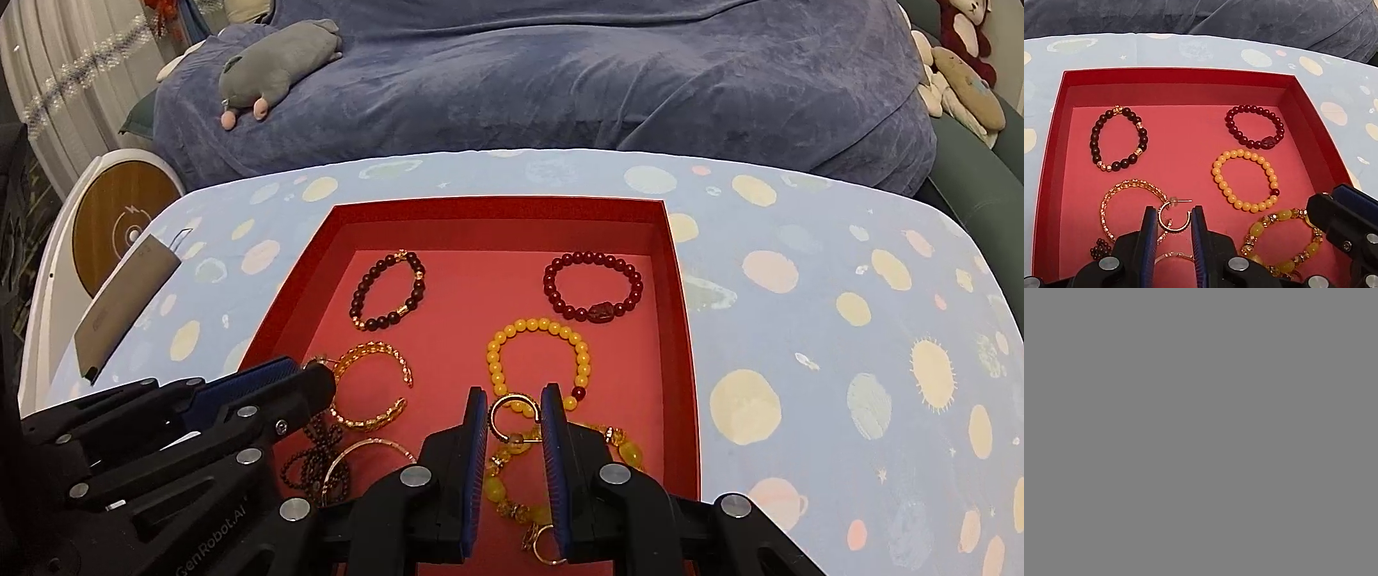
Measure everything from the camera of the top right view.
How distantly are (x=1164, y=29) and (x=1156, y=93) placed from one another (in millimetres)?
567

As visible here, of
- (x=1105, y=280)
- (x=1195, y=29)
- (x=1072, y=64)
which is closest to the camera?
(x=1105, y=280)

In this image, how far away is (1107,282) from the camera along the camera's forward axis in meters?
0.066

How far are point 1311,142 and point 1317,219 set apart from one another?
137 millimetres

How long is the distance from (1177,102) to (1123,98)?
56 mm

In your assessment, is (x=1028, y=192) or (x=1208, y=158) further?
(x=1208, y=158)

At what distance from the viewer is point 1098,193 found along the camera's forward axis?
20.0cm

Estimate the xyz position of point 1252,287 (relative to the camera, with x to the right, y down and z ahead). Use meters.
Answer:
(0.016, 0.041, 0.067)

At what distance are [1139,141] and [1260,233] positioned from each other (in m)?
0.136

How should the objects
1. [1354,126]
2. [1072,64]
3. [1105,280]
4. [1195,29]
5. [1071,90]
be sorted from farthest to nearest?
[1195,29], [1354,126], [1072,64], [1071,90], [1105,280]

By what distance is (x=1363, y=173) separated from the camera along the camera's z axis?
278mm

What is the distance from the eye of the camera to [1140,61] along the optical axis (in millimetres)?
314

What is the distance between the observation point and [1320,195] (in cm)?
12.9

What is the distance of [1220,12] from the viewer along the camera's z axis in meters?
0.737

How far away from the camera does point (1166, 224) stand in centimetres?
19.7

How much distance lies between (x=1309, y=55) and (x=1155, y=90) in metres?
0.312

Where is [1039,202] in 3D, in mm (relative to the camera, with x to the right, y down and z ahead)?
(-99, 37, 137)

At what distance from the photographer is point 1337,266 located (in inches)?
7.85

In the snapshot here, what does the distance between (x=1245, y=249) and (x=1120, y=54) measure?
0.273 m

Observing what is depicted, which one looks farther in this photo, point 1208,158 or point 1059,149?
point 1208,158

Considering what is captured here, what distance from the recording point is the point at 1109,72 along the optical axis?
22.5 cm

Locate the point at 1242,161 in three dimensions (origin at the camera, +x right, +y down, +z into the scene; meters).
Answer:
(0.040, 0.016, 0.250)

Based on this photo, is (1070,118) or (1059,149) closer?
(1059,149)
